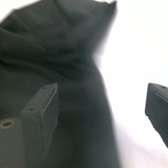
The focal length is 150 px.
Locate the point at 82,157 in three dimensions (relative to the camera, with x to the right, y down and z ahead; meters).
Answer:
(-0.001, 0.060, 0.124)

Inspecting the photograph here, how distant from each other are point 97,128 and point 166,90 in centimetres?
7.8

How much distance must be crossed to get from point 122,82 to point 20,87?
4.88 inches

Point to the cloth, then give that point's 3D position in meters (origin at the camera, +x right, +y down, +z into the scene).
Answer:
(38,52), at (-0.064, -0.043, 0.214)

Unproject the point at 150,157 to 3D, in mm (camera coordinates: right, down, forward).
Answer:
(57, 64, 129)

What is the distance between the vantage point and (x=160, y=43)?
0.203m

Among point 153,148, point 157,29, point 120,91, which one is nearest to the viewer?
point 153,148

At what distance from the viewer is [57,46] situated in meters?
0.217

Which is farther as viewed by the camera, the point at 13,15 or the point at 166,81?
the point at 13,15

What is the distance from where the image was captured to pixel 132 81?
0.578 feet

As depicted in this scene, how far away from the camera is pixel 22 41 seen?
22.9 cm

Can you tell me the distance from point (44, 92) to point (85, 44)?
14.8 centimetres

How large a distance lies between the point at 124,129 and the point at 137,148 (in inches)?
0.79

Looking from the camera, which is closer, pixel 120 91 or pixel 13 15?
pixel 120 91

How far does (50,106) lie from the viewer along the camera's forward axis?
7.9 centimetres

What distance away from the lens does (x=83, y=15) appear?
25.3cm

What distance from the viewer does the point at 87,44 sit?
21.8 centimetres

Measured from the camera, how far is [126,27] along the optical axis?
0.231m
